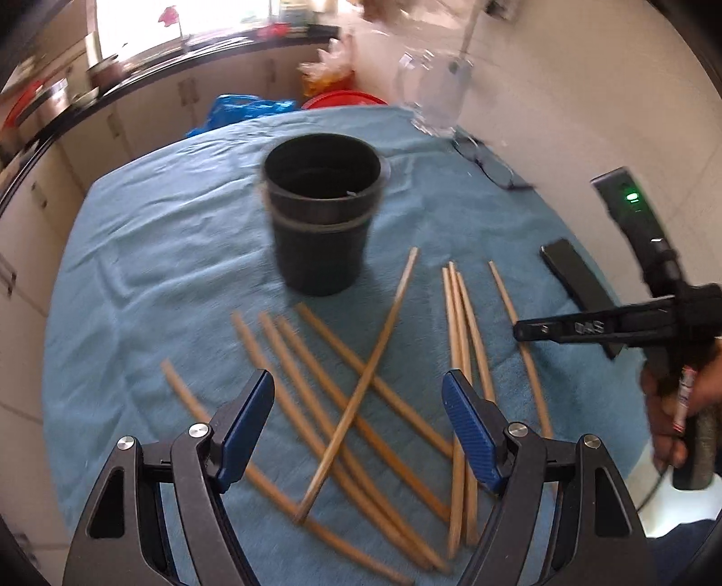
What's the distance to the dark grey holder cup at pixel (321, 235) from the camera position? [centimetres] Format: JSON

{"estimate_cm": 15.8}

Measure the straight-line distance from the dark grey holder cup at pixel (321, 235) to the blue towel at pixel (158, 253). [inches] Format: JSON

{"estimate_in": 7.6}

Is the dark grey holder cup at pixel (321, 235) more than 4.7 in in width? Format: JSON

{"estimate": false}

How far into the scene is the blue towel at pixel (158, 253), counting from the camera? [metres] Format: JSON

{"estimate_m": 0.224}

